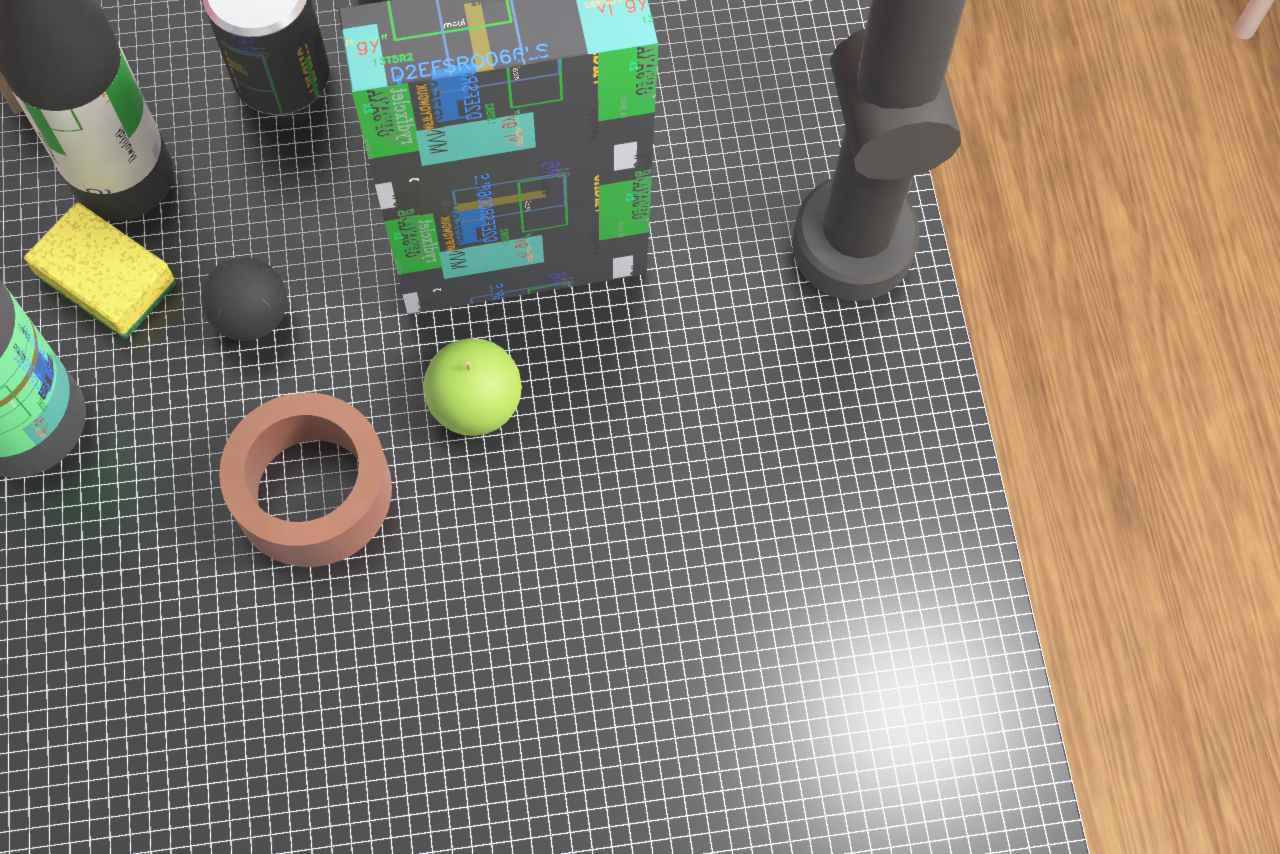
Is the sponge at <100, 270> set back farther from the camera than point <923, 127>? Answer: yes
What is the distance between the ball at <244, 298> and point <457, 668>, measured point to point? Answer: approx. 29.3 centimeters
What depth does the camera see the ball at <244, 298> at? Answer: approx. 117.6 centimeters
How far is the sponge at <100, 270> from point <923, 127>? Answer: approx. 58.3 centimeters
Please verify whether the lens is less than 200 centimeters from the box at <506, 141>. Answer: yes
Say the depth of point <385, 458>. Answer: approx. 118.6 centimeters
